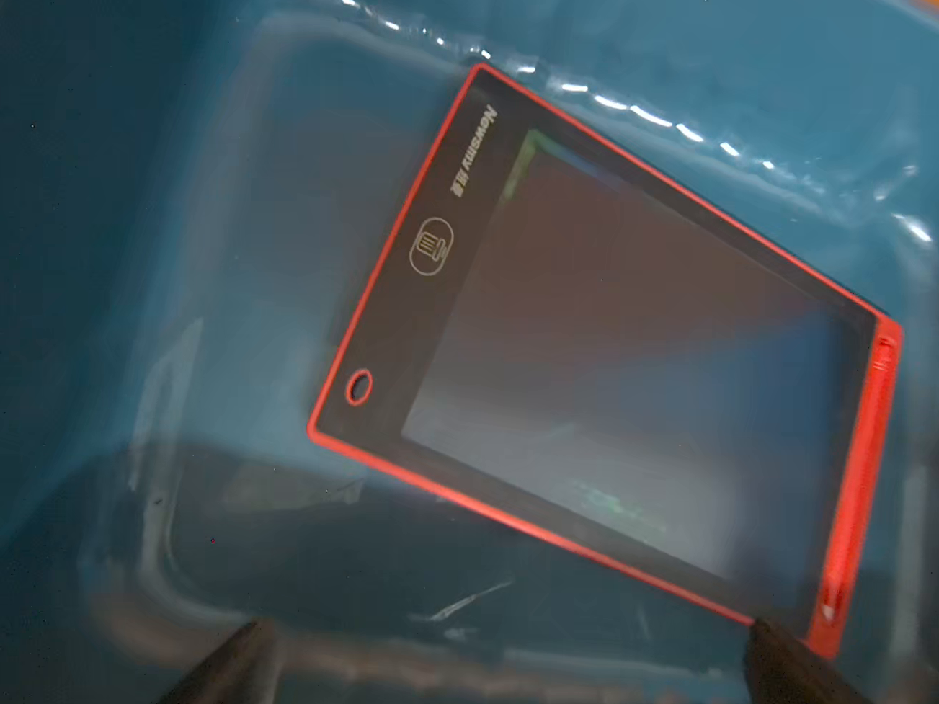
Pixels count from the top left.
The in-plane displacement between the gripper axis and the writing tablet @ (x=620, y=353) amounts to 0.04m to the right and 0.01m up.
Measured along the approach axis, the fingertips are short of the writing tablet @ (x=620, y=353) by 0.11m.
